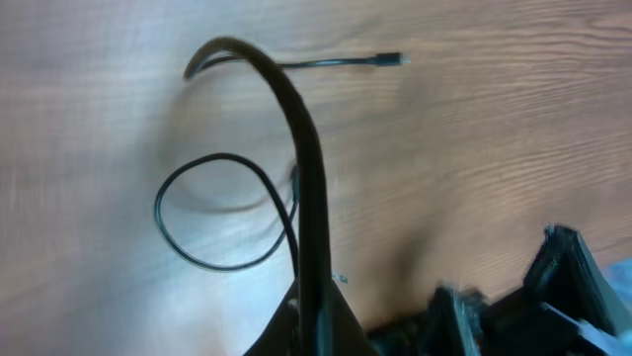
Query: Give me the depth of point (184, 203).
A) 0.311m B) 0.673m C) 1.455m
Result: A
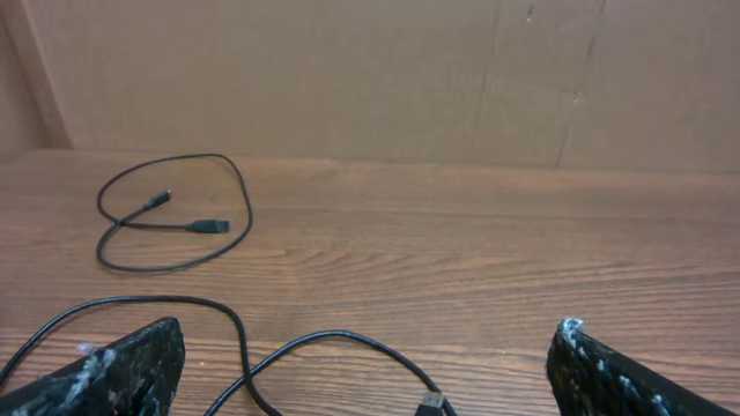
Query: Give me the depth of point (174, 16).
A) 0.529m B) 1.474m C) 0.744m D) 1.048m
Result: A
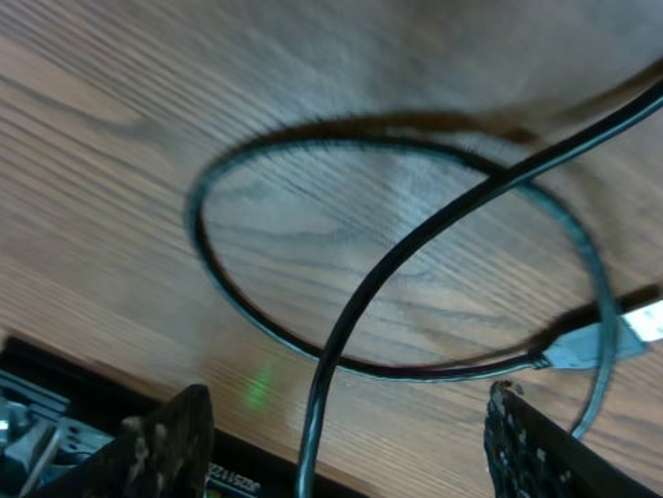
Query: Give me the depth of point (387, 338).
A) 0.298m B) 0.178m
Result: B
